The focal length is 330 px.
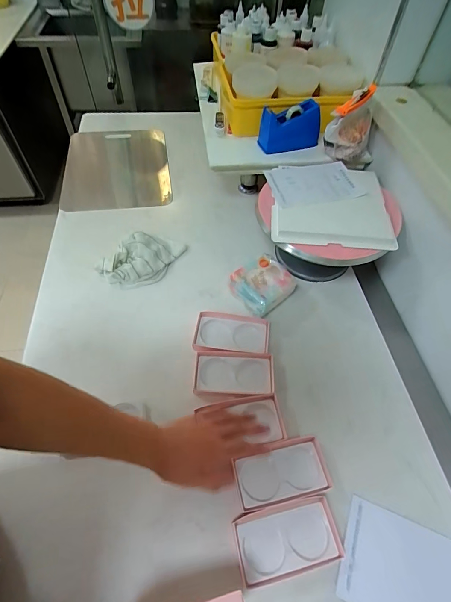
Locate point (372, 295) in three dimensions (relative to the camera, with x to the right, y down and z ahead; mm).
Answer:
(354, -13, 798)

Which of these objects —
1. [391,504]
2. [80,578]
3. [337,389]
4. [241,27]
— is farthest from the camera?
[241,27]

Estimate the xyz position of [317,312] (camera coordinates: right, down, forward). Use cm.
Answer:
(19.5, 2.5, 70.1)

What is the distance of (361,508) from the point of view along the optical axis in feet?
1.664

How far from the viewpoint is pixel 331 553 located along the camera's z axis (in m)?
0.462

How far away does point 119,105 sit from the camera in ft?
4.041

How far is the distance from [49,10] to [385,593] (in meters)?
2.853

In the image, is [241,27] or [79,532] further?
[241,27]

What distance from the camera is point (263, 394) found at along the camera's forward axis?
57.7 centimetres

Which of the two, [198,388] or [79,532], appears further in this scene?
[198,388]

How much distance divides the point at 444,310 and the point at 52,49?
6.579ft

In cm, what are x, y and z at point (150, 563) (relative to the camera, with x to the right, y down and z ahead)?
(-10.5, 36.6, 46.2)

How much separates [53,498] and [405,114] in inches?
38.66

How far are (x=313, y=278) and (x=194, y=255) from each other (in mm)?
285

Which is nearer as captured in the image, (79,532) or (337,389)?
(79,532)

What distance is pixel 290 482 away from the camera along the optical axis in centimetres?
51.1

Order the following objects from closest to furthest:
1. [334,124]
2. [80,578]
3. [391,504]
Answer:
[80,578] < [391,504] < [334,124]

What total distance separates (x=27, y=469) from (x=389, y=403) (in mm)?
605

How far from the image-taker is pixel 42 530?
1.549 ft

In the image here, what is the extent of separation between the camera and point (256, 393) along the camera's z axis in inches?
23.27

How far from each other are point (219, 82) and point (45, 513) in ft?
3.441

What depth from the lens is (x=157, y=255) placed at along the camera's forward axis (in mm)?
738

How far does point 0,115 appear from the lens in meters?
1.623
